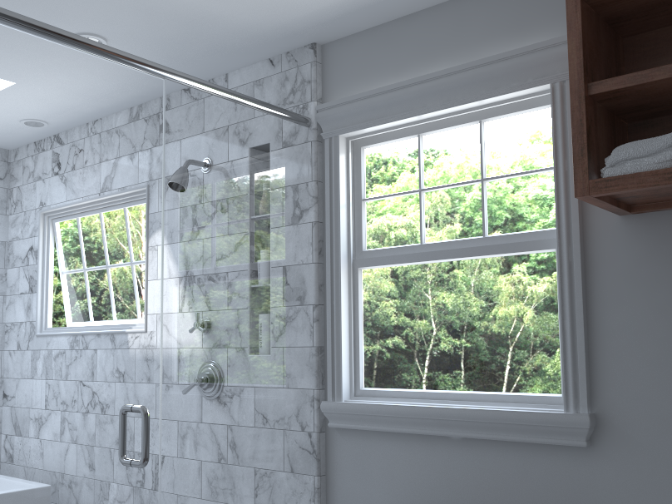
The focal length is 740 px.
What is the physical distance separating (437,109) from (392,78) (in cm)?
27

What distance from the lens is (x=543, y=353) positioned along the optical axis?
14041 millimetres

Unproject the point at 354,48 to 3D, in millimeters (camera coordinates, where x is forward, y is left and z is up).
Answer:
(2891, -72, 789)

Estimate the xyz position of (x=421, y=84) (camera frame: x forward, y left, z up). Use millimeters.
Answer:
(2629, -300, 590)

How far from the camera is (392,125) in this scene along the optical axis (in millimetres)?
2748

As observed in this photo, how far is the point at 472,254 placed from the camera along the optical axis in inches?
99.5

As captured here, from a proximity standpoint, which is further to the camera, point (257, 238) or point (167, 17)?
point (257, 238)

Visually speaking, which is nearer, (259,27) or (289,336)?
(259,27)

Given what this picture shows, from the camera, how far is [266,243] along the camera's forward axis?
249 inches

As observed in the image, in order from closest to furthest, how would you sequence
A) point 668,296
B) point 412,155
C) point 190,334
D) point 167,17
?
point 668,296, point 167,17, point 190,334, point 412,155

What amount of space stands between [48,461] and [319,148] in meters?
3.55

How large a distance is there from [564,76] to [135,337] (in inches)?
160

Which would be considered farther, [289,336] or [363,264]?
[289,336]

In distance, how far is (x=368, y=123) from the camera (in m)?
2.77

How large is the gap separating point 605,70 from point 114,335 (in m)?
4.38

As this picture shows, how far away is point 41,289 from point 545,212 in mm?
11171

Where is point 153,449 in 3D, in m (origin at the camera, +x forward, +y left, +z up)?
(5.02, 1.26, -1.36)

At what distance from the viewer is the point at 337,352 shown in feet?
9.10

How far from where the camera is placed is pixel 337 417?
273cm

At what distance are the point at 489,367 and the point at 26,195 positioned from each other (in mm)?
10086

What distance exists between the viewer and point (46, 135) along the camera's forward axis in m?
6.66

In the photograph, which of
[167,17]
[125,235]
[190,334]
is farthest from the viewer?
[125,235]

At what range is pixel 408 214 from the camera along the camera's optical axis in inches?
623
